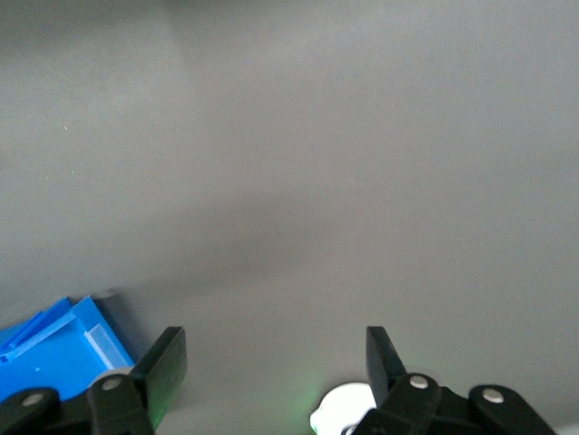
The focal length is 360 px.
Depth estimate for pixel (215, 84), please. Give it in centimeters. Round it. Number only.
54
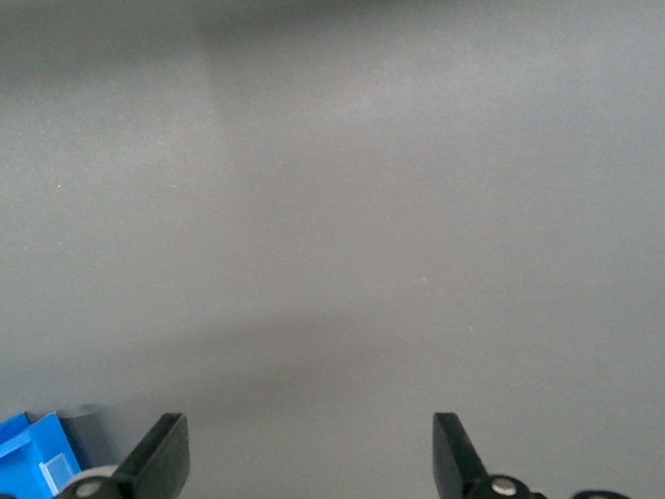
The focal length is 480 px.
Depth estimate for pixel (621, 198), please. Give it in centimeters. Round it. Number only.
56
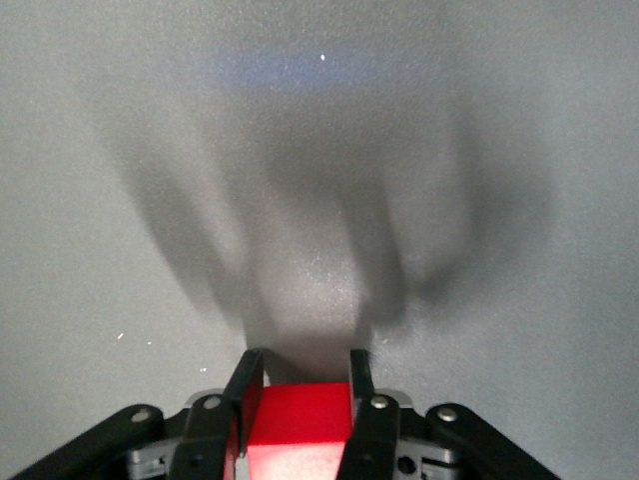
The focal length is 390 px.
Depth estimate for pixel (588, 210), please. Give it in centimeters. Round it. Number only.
12
